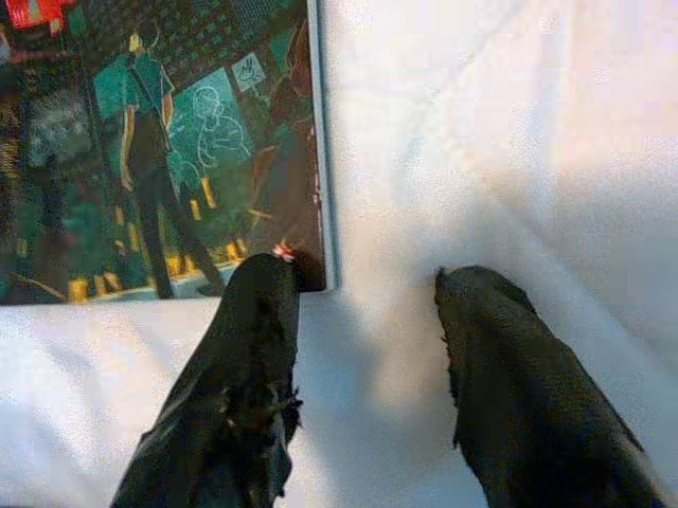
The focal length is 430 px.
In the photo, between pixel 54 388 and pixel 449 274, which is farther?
pixel 54 388

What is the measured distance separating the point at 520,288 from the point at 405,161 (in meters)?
0.04

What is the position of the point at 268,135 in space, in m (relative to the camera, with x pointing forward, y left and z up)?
(0.113, 0.019, 0.030)

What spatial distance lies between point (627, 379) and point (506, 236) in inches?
1.48

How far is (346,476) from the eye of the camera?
0.360 ft

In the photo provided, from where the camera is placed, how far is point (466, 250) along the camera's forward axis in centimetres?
9.9

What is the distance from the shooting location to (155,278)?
131 millimetres

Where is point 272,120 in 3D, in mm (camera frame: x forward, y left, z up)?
(113, 18, 34)

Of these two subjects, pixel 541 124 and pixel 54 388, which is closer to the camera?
pixel 541 124

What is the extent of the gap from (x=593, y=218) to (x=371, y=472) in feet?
0.26

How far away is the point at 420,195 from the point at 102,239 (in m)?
0.10

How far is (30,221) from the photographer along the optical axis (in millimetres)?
152

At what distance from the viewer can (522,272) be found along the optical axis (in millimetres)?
94

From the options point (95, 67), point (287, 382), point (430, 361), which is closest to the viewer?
point (287, 382)

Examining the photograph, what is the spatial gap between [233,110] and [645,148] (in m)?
0.10

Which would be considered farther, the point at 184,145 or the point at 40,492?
the point at 40,492

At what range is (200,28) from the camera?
0.12m

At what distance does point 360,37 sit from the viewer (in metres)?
0.11

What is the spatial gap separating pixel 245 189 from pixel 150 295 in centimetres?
4.8

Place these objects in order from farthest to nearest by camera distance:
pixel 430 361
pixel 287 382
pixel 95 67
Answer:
pixel 95 67 → pixel 430 361 → pixel 287 382

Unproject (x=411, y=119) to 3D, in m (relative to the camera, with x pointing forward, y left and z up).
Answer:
(0.103, -0.017, 0.031)

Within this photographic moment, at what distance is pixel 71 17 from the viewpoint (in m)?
0.14

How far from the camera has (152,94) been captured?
0.13 m
